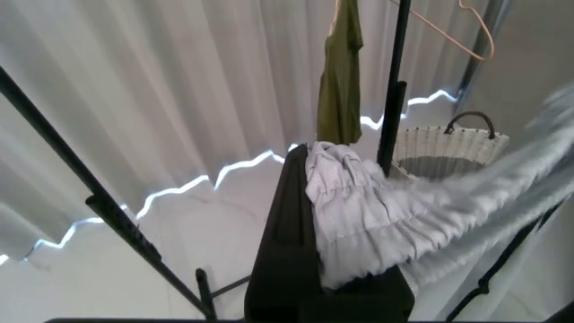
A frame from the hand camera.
Comparing the spot at pixel x=89, y=62 and the spot at pixel x=197, y=85, the more distant object is the spot at pixel x=197, y=85.
distance from the spot at pixel x=221, y=258 to the spot at pixel x=122, y=83 is roughly 2.7 feet
In camera coordinates, the spot at pixel x=433, y=68 has a depth of 6.0 feet.
The z-distance from the camera to the spot at pixel x=56, y=95 is 3.5 feet.
Taking the spot at pixel x=122, y=83 as the reference, the spot at pixel x=128, y=248 is farther away by 0.7 feet.
The vector from the spot at pixel x=89, y=62 to the spot at pixel x=197, y=85 has a length of 1.3 feet.
